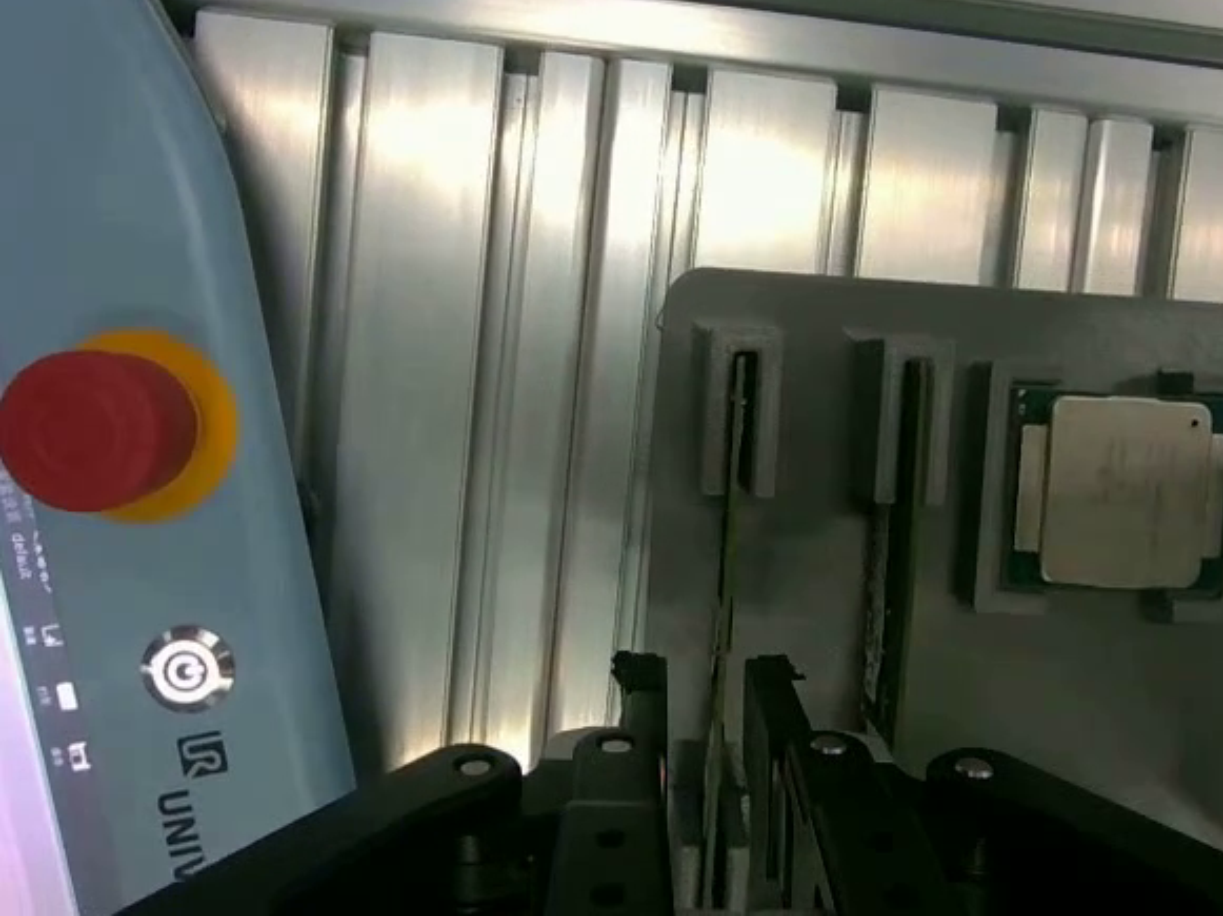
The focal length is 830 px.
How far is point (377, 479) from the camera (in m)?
0.20
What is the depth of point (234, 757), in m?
0.17
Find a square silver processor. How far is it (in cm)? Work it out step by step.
Location: (1133, 462)
Opposite edges: (1124, 587), (1141, 399)
Size in the image = sqrt((1141 - 1124)^2 + (587 - 399)^2) = 189 px
True size: about 4.3 cm
Distance = focal length * true size / size in the image = 830 * 4.3 / 189 = 18.9 cm
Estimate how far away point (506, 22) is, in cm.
19.3
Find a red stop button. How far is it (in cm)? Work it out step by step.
Location: (95, 422)
Opposite edges: (98, 352), (98, 510)
Size in the image = 510 - 352 = 158 px
True size: about 2.8 cm
Distance = focal length * true size / size in the image = 830 * 2.8 / 158 = 14.7 cm
